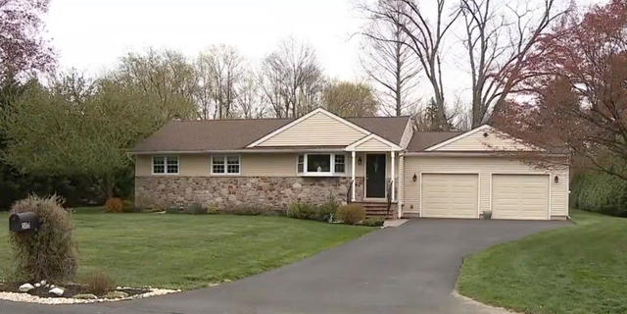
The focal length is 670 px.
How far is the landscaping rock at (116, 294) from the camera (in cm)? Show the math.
Edge pixels: (105, 296), (128, 294)
Actual size ≈ 34.3 cm
Apparent size = √((128 - 105)² + (296 - 294)²) = 23 px
Distance = focal length × actual size / apparent size = 670 × 34.3 / 23 = 999.2 cm
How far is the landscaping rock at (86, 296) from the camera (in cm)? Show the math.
Edge pixels: (72, 297), (97, 297)
Actual size ≈ 36.3 cm
Apparent size = 97 - 72 = 25 px
Distance = focal length × actual size / apparent size = 670 × 36.3 / 25 = 972.8 cm
